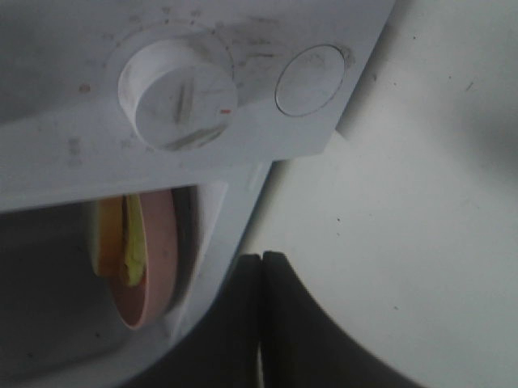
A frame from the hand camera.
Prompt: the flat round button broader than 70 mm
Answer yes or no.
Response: no

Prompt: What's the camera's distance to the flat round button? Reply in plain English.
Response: Around 176 mm.

